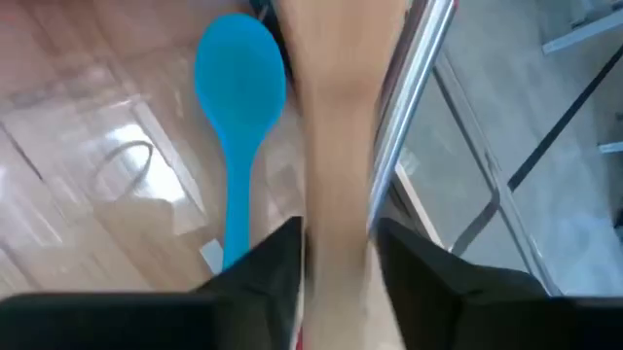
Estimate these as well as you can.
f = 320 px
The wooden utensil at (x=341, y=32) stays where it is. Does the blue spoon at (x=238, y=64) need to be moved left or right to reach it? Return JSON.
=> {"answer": "right"}
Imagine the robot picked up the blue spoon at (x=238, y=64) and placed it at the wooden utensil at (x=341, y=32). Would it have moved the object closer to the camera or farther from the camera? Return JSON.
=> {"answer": "closer"}
